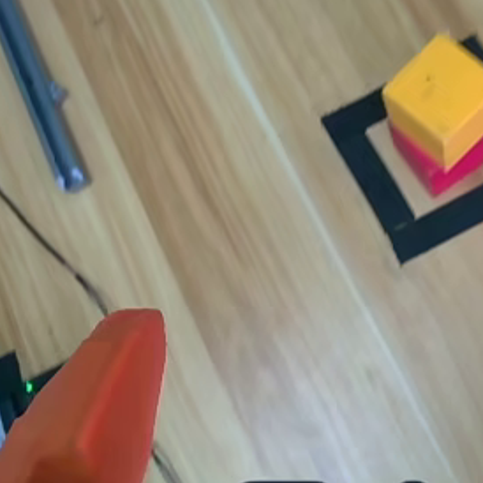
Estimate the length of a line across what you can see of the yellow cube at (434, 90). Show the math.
Real size ≈ 4.9 cm
Edge pixels: (408, 64), (480, 136)
Size in the image = √((480 − 408)² + (136 − 64)²) = 102 px
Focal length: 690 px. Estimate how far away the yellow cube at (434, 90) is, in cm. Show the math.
Distance from the camera = focal length × real size ÷ size in the image = 690 × 4.9 ÷ 102 = 33.1 cm
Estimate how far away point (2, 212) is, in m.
0.434
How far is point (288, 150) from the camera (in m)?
0.409
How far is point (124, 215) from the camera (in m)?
0.419
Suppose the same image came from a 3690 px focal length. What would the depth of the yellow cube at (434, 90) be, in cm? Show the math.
Distance from the camera = focal length × real size ÷ size in the image = 3690 × 4.9 ÷ 102 = 177.3 cm
